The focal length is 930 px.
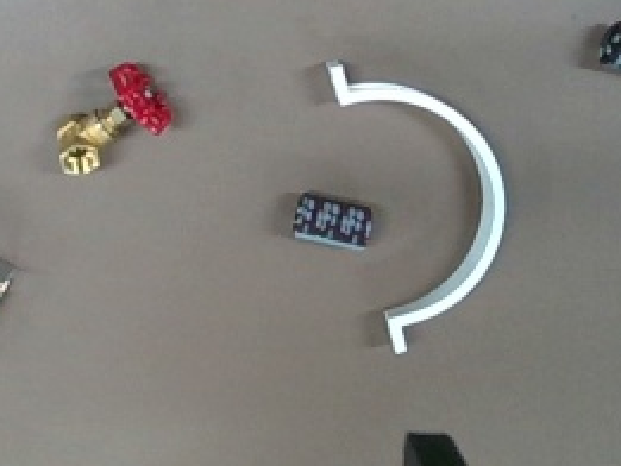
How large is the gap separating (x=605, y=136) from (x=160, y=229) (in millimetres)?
303

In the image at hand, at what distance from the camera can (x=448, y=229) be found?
2.112 ft

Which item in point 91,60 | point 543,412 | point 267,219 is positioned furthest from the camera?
point 543,412

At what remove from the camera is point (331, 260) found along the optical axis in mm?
641

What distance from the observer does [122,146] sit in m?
0.605

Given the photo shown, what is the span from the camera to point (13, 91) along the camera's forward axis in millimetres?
587

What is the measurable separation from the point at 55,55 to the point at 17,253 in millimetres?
139

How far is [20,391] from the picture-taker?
25.36 inches

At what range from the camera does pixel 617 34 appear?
23.56 inches

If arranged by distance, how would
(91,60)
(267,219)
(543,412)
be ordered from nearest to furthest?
1. (91,60)
2. (267,219)
3. (543,412)

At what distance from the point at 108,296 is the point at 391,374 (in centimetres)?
20.4

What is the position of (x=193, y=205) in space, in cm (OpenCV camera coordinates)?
(-8.0, -1.9, 62.1)

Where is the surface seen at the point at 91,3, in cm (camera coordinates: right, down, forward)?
(-14.2, -14.9, 57.7)

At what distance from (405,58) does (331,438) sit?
272 mm

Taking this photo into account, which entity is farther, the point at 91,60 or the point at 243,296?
the point at 243,296

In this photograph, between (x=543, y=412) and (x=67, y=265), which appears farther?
(x=543, y=412)

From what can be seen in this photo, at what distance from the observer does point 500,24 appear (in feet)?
2.000

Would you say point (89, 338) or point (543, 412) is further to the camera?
point (543, 412)

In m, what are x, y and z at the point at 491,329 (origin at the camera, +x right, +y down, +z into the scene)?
(0.122, 0.065, 0.667)

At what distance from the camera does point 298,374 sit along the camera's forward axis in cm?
66.2

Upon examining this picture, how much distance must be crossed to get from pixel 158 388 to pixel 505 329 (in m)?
0.244

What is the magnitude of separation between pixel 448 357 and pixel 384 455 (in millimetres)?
85

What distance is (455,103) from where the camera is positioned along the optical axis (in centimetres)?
62.1
